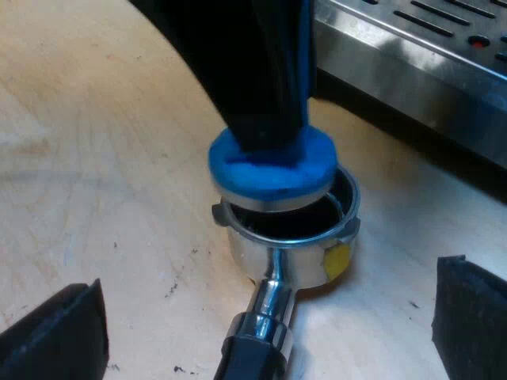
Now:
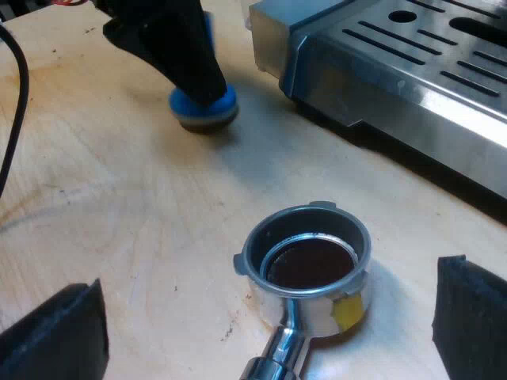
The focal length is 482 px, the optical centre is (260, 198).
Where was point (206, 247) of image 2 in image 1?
[148, 201]
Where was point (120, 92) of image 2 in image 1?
[53, 38]
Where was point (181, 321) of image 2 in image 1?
[121, 278]
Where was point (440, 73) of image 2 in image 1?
[394, 13]
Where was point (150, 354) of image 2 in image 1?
hidden
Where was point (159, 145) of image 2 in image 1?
[96, 94]
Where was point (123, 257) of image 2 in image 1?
[57, 214]
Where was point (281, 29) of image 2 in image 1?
out of view
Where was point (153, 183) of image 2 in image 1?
[89, 134]
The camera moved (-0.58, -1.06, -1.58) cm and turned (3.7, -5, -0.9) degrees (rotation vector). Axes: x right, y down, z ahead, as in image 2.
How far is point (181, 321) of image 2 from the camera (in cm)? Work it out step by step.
Match in image 1: (121, 278)
Lens distortion: small
Corrected for the turn = (121, 278) rotated by (-3.7, 5, 0.9) degrees = (163, 306)
Disparity in x = 163 − 181 = -18 px
Pixels from centre = 163 − 260 = -97 px
Depth = (focal length × move right − pixels from centre × move ahead) / disparity = (482 × (-0.58) − (-97) × (-1.58)) / (-18) = (-279.56 − 153.26) / (-18) = -432.82 / (-18) = 24.0 cm
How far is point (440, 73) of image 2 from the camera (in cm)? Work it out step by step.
Match in image 1: (394, 13)
Lens distortion: small
Corrected for the turn = (394, 13) rotated by (-3.7, 5, 0.9) degrees = (440, 46)
Disparity in y = 46 − 73 = -27 px
Pixels from centre = 46 − 198 = -152 px
Depth = (focal length × move down − pixels from centre × move ahead) / disparity = (482 × (-1.06) − (-152) × (-1.58)) / (-27) = (-510.92 − 240.16) / (-27) = -751.08 / (-27) = 27.8 cm
